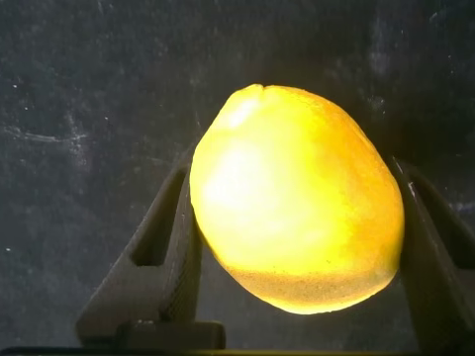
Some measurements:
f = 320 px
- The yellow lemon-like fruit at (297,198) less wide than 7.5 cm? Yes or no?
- yes
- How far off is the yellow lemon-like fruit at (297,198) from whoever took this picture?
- 8.0 cm.
